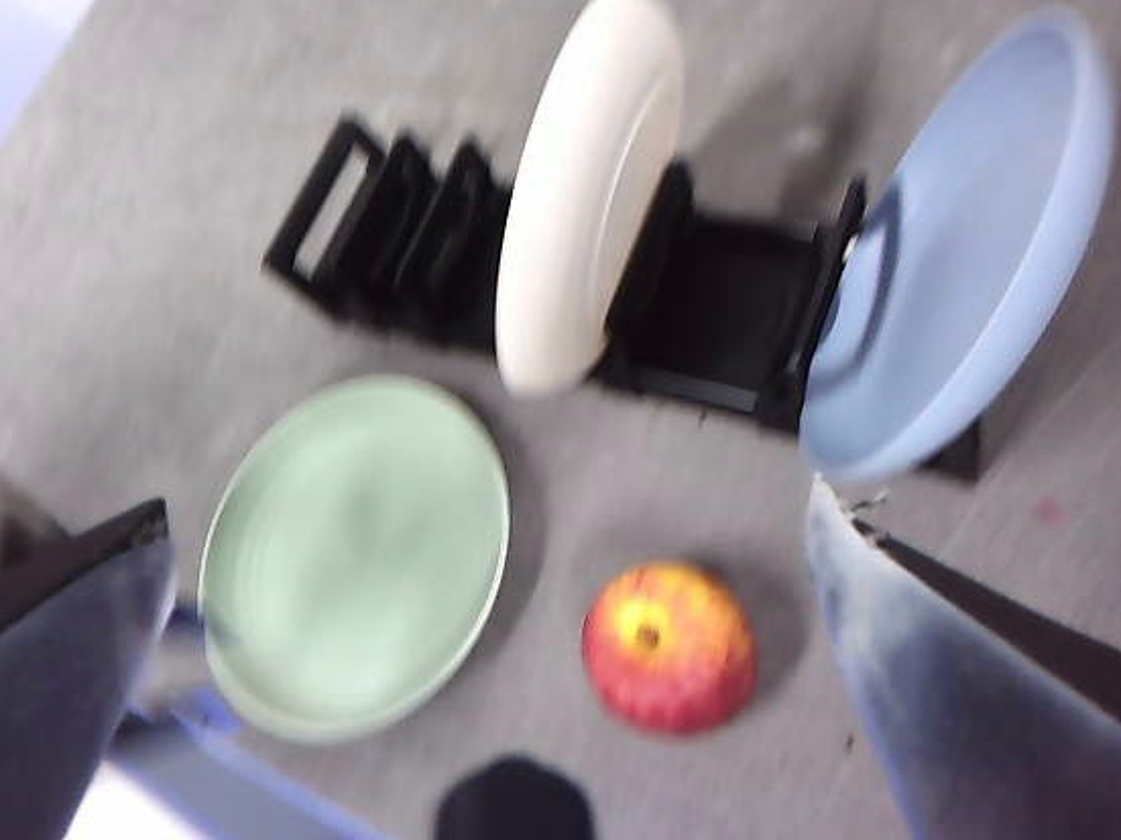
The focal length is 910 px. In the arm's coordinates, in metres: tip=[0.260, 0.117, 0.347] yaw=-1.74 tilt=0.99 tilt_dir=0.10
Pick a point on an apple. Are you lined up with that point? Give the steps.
Apple: pixel (668, 631)
Where the gripper would land if it went straight down: (784, 801)
Gap right in the image ≈ -0.029 m
Gap up in the image ≈ 0.058 m
Image right, in the arm's axes = (cos(yaw), sin(yaw)) = (cos(-1.74), sin(-1.74)) = (-0.168, -0.986)
Image up, in the arm's axes = (-sin(yaw), cos(yaw)) = (0.986, -0.168)
Move = gap right × image right + gap up × image up = -0.029 × (-0.168, -0.986) + 0.058 × (0.986, -0.168) = (0.062, 0.019) m
Target = tip + move = (0.260, 0.117) + (0.062, 0.019) = (0.322, 0.136) m
Distance to move = √(0.062² + 0.019²) = 0.065 m
Lined up (within 0.02 m)? 0.065 ≥ 0.02, so no
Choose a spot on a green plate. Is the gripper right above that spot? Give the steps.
Green plate: pixel (355, 550)
Where the gripper would land if it went straight down: (784, 801)
Gap right in the image ≈ -0.222 m
Gap up in the image ≈ 0.140 m
Image right, in the arm's axes = (cos(yaw), sin(yaw)) = (cos(-1.74), sin(-1.74)) = (-0.168, -0.986)
Image up, in the arm's axes = (-sin(yaw), cos(yaw)) = (0.986, -0.168)
Move = gap right × image right + gap up × image up = -0.222 × (-0.168, -0.986) + 0.140 × (0.986, -0.168) = (0.175, 0.195) m
Target = tip + move = (0.260, 0.117) + (0.175, 0.195) = (0.435, 0.312) m
Distance to move = √(0.175² + 0.195²) = 0.262 m
Lined up (within 0.02 m)? 0.262 ≥ 0.02, so no
